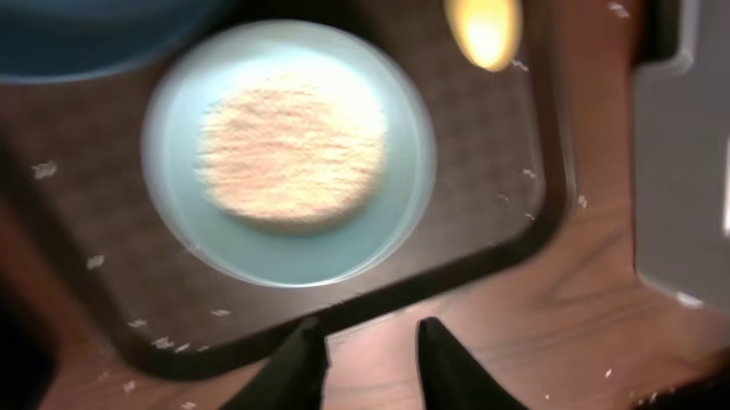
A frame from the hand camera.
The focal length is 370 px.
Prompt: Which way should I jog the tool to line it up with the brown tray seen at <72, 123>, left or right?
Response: left

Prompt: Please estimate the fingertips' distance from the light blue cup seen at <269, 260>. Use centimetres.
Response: about 10.5 cm

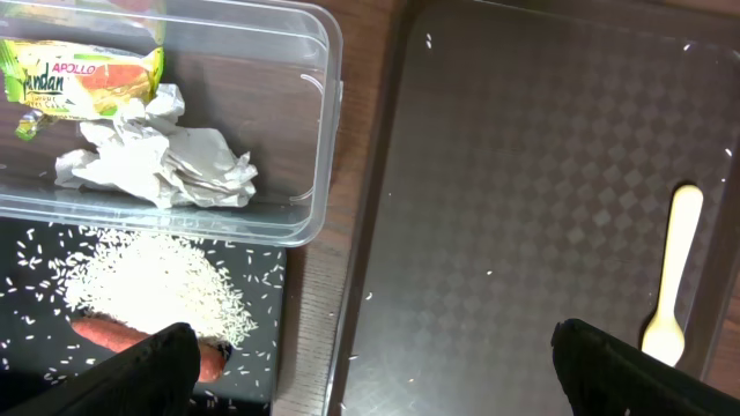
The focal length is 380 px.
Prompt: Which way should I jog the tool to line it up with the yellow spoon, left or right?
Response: right

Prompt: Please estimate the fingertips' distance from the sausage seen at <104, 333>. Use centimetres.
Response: about 31.7 cm

